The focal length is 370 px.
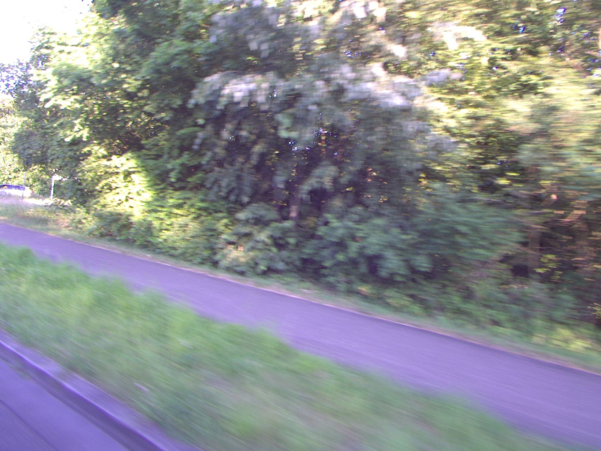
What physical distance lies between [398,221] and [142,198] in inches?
312

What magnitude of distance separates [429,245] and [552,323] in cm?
236

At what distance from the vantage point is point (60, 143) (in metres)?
14.4

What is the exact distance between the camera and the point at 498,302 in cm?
650

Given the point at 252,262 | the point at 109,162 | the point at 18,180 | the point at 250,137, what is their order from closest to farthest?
the point at 250,137 < the point at 252,262 < the point at 109,162 < the point at 18,180

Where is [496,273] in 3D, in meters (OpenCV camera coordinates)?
(3.33, 0.79, 6.18)

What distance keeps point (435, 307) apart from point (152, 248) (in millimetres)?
8364

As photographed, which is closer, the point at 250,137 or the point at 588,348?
the point at 588,348

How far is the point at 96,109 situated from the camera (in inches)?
454

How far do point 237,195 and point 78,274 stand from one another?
4.93 metres

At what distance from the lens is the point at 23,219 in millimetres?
16792

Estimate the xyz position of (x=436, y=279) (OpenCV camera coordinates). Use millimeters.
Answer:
(2895, 1103, 7746)

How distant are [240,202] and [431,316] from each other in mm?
5846

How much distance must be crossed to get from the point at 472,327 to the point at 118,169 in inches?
497

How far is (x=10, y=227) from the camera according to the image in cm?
1360

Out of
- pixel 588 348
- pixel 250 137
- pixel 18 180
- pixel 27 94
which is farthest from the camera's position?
pixel 18 180

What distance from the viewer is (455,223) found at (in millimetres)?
6280

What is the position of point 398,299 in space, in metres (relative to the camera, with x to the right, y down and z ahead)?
(1.87, 1.36, 7.00)

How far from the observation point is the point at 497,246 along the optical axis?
663 cm

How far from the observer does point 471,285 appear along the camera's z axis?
629 centimetres

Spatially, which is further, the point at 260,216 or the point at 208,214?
the point at 208,214

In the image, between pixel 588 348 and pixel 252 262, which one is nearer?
pixel 588 348

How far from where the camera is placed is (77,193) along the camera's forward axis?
1377cm
